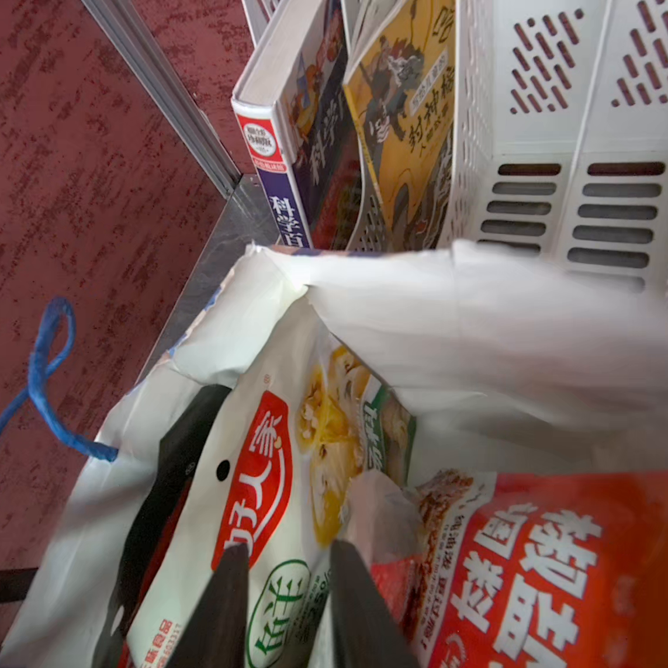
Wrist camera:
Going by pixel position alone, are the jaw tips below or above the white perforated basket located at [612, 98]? below
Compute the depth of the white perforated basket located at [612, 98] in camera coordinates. 13.4 inches
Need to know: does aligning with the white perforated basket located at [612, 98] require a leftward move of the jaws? no
